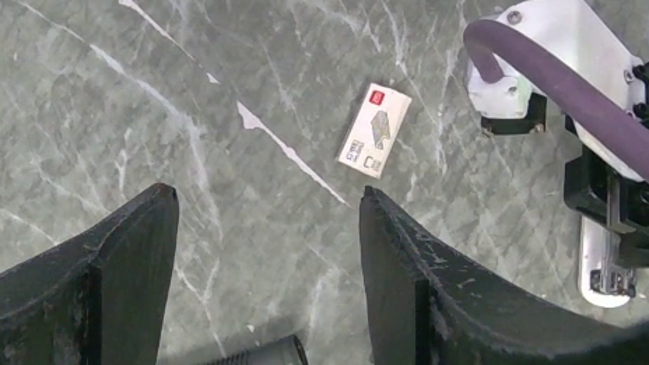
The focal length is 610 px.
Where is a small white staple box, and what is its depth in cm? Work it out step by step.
Location: (368, 143)
Opposite edges: (357, 169), (392, 89)
Size in pixels = √((392 - 357)² + (169 - 89)²) = 87 px
Real size ≈ 5.4 cm
Depth = focal length · real size / size in pixels = 610 · 5.4 / 87 = 37.9 cm
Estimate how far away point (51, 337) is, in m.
0.072
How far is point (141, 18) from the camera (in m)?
0.421
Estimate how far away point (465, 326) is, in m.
0.067
